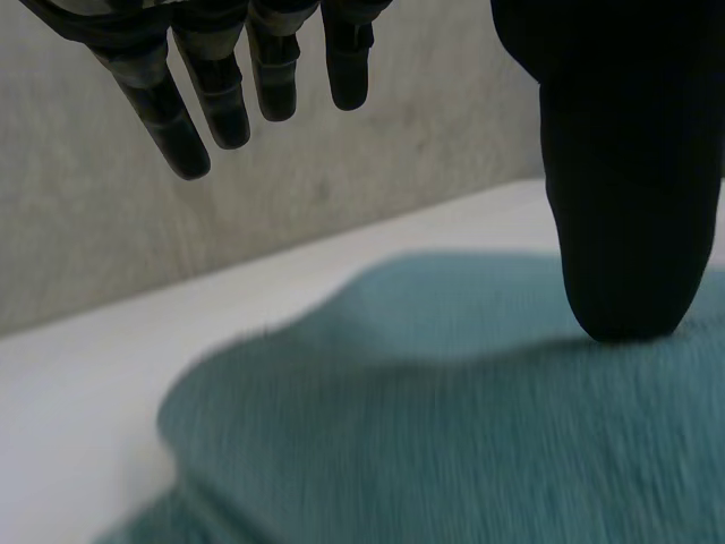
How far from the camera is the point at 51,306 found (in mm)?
499

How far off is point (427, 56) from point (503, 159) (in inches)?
9.84

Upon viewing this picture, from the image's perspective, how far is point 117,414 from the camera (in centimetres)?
34.5

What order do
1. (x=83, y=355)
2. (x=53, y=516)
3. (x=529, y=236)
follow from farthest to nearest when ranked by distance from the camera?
(x=529, y=236)
(x=83, y=355)
(x=53, y=516)

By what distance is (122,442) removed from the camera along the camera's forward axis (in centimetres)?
31.6

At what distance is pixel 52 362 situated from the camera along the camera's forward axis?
42.1cm

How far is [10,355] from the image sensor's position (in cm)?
43.9

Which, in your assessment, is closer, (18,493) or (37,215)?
(18,493)

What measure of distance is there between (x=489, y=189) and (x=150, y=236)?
23.15 inches

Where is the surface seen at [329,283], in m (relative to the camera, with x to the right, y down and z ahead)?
(-0.040, 0.009, 0.523)

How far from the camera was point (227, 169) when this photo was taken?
0.58 metres

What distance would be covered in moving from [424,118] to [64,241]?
546 mm

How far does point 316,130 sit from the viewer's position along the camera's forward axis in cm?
63.7

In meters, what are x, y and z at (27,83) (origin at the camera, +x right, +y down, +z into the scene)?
(-0.347, -0.199, 0.456)

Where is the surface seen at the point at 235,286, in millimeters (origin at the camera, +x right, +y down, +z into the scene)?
(-158, 13, 546)

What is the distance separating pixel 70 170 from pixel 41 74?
3.89 inches

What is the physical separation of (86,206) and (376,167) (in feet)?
1.32

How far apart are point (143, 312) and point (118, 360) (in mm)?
99

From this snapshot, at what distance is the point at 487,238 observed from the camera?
600 mm

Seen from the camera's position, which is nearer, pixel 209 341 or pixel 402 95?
pixel 209 341

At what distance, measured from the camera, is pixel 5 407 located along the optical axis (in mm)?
363

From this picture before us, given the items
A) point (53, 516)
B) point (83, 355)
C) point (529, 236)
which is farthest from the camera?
point (529, 236)
